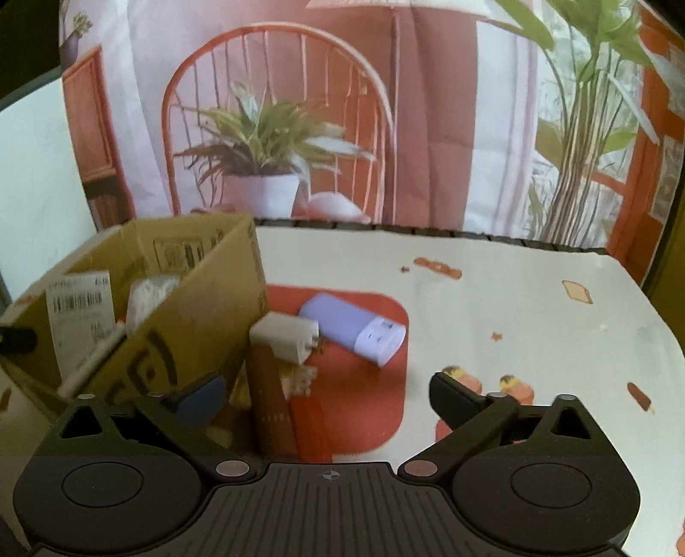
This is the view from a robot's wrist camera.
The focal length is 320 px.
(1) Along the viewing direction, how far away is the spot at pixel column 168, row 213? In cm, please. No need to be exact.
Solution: 58 cm.
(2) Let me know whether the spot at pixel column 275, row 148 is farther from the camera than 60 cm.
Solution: No.
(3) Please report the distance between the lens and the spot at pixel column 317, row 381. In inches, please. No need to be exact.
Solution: 10 in.
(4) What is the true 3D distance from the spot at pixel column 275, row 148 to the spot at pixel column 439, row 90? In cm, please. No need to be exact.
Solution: 26 cm.
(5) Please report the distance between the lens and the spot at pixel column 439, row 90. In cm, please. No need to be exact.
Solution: 33 cm.
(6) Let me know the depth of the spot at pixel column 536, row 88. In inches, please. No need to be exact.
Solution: 11 in.
